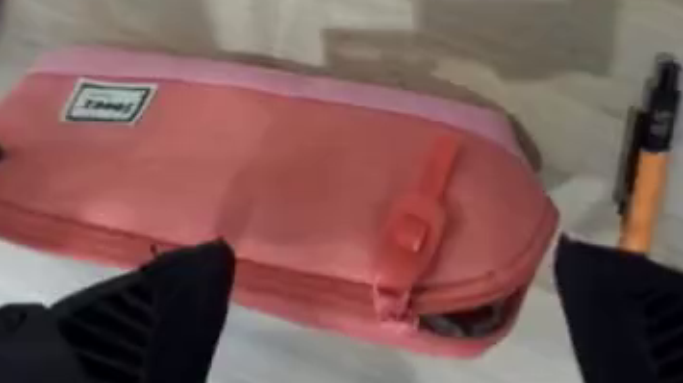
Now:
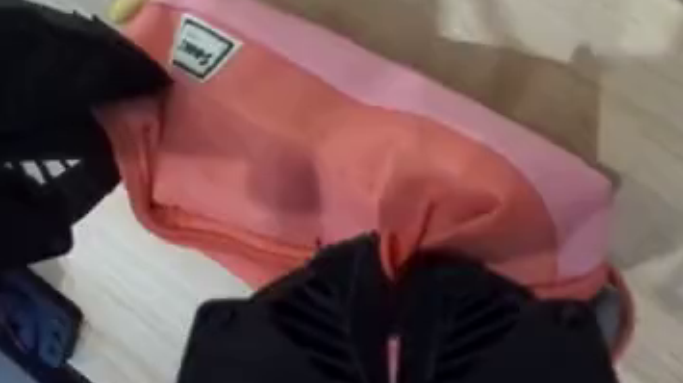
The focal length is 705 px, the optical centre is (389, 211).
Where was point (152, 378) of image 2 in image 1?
out of view
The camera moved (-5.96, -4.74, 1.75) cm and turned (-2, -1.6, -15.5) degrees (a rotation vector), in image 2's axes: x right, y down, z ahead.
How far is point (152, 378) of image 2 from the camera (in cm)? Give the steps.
Match in image 1: out of view, so can't triangulate
Depth ≈ 47.9 cm
